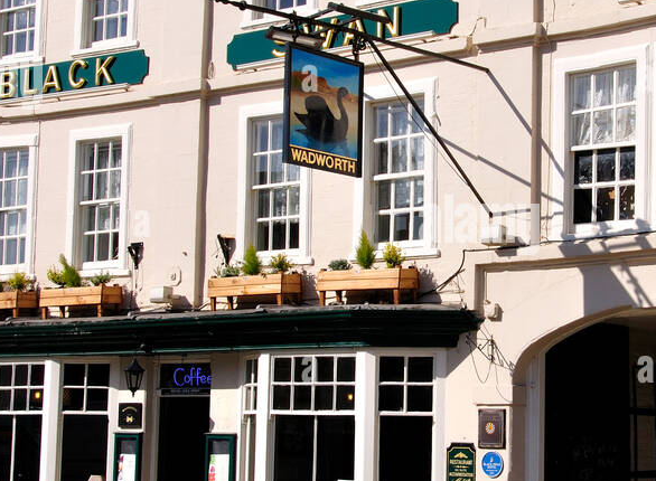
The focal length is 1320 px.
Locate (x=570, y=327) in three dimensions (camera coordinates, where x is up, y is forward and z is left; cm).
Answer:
(-90, 1342, -250)

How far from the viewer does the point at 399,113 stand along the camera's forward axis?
15.2 m

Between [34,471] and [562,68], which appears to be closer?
[562,68]

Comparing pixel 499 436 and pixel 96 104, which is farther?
pixel 96 104

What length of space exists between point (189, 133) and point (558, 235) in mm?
5301

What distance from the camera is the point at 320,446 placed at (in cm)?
1490

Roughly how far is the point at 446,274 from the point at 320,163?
2.06 metres

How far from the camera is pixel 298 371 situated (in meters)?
15.2

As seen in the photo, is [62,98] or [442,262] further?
[62,98]

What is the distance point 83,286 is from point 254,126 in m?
3.09

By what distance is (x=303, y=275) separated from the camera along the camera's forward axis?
609 inches

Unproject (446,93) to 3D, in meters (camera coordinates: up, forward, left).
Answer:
(1.64, 14.67, -1.32)

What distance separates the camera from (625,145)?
13.3 m

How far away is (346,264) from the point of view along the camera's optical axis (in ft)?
48.7

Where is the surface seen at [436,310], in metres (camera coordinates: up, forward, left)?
(-0.74, 13.91, -1.14)

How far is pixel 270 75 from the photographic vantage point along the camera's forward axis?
52.7ft

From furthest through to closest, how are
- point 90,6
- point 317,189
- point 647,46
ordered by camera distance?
point 90,6
point 317,189
point 647,46

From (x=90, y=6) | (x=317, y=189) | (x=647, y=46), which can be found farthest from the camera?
(x=90, y=6)

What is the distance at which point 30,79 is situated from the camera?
1869cm

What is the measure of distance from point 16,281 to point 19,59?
3.22 m

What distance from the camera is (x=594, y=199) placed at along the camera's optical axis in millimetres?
13500

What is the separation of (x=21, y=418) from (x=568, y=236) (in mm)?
8201

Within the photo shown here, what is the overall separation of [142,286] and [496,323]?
5143 millimetres
